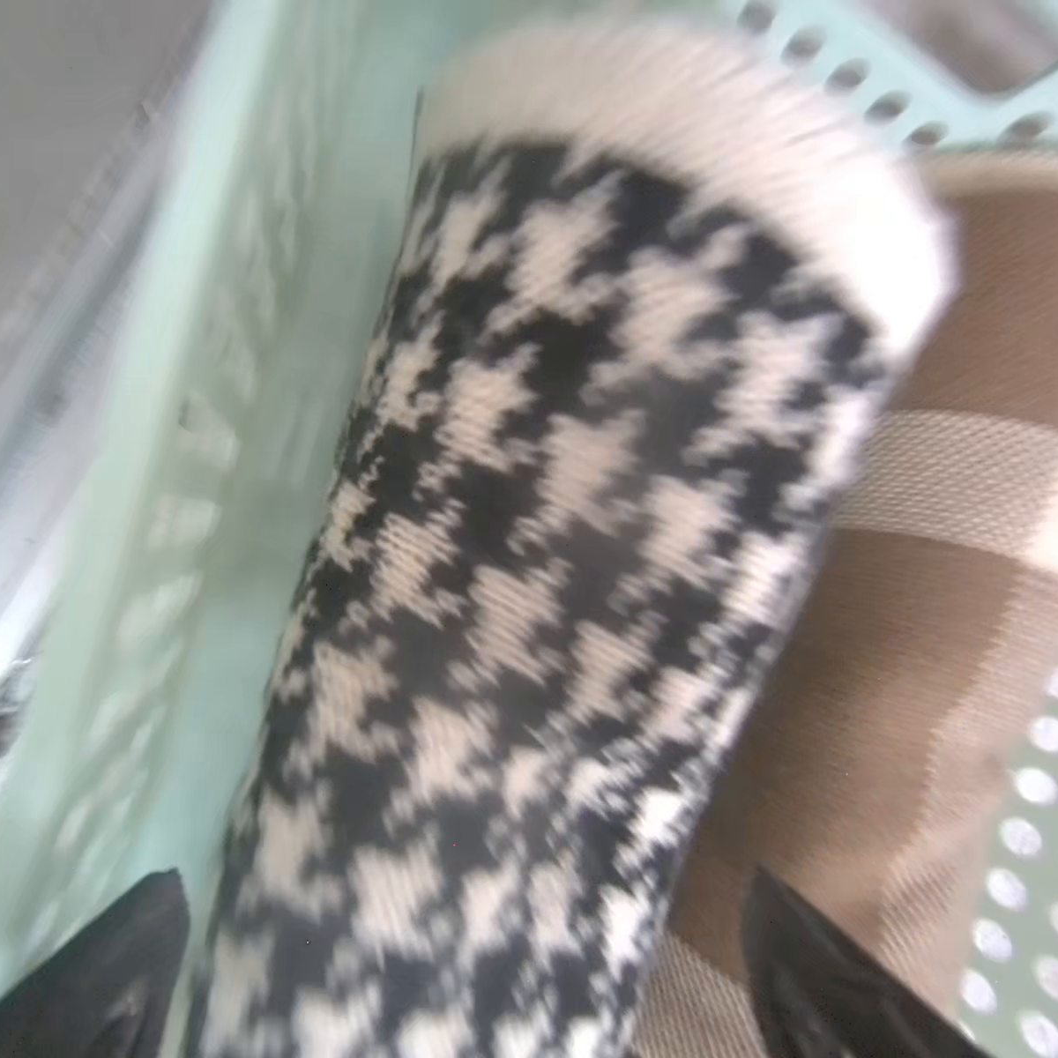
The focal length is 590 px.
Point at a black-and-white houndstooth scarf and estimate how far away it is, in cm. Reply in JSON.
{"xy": [667, 292], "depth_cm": 7.8}
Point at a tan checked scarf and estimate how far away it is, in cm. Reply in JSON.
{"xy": [1026, 431], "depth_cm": 14.2}
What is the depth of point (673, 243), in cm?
7.7
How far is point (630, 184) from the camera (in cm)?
7.6
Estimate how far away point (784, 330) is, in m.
0.080
